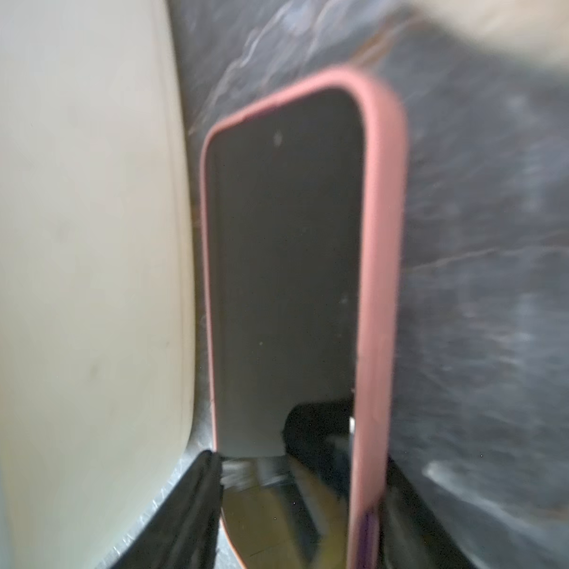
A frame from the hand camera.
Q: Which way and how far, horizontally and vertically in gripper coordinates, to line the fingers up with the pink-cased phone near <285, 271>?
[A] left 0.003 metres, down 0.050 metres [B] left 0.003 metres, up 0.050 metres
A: [B]
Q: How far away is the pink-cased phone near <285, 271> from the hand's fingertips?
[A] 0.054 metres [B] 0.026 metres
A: [A]
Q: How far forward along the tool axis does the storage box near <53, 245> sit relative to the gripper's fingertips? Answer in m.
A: 0.011 metres.
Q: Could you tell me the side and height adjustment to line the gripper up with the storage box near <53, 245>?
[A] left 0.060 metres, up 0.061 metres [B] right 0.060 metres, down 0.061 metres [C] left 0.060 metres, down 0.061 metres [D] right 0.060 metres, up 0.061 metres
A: [A]
